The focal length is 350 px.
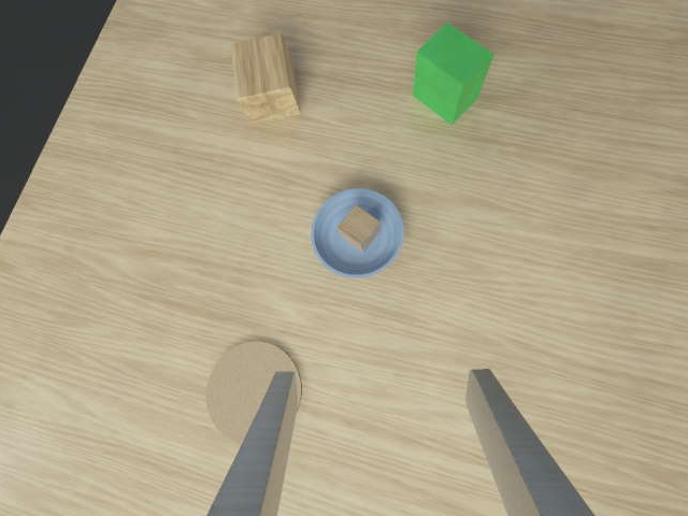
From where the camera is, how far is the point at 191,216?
371mm

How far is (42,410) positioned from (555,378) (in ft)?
1.547

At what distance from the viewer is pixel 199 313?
34.7 cm

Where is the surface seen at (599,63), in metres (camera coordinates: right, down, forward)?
(0.266, -0.203, 0.352)

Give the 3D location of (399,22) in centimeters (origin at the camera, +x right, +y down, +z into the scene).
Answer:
(6.3, -26.8, 39.4)

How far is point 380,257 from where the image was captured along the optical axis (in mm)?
329

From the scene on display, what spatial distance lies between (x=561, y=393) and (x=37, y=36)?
8.191 feet

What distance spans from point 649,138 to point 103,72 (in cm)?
60.1

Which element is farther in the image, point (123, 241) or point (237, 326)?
point (123, 241)

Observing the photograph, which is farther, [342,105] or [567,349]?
[342,105]

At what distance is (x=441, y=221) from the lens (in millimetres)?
336

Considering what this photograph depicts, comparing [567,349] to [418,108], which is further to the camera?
[418,108]

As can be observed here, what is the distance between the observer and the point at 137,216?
0.379 m

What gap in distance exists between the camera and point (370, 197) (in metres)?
0.337

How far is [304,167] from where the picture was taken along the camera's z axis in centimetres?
36.8

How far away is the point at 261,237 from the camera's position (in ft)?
1.169

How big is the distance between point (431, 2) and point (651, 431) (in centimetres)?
47.5
